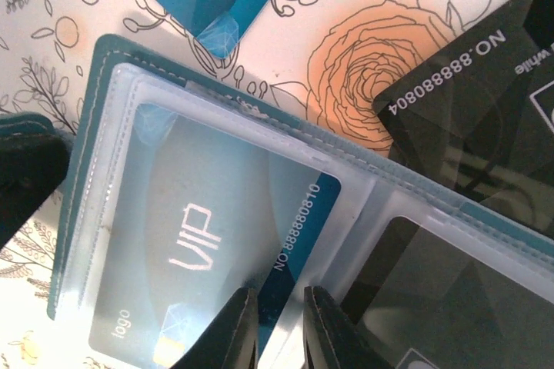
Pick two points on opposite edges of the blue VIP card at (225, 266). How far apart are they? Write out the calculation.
Physical size ≈ 5.5 cm
Opposite edges: (113, 223), (291, 292)
Size in the image = √((291 − 113)² + (292 − 223)²) = 191 px
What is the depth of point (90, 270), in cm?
10.2
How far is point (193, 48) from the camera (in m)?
0.091
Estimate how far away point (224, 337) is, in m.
0.064
